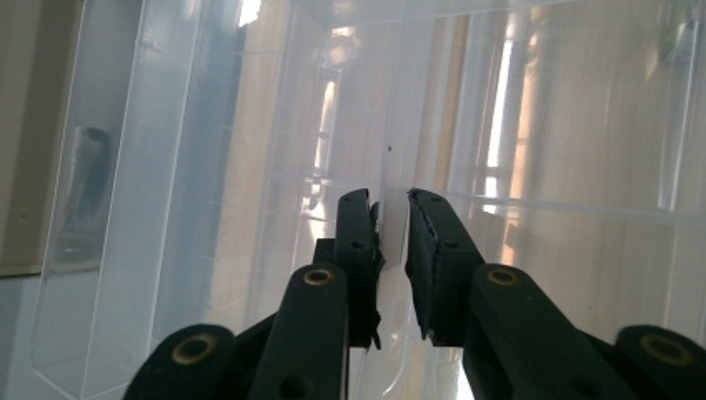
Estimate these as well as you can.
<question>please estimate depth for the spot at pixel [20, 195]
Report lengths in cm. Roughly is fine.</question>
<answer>Around 95 cm</answer>
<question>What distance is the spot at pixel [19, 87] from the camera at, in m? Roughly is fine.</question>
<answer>Around 0.93 m</answer>
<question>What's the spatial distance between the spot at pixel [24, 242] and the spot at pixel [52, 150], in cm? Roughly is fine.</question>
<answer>Around 26 cm</answer>
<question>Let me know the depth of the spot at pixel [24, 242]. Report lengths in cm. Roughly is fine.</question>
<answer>Around 97 cm</answer>
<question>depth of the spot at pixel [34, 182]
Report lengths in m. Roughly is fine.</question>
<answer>Around 0.97 m</answer>
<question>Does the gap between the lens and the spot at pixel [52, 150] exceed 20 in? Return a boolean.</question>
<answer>True</answer>
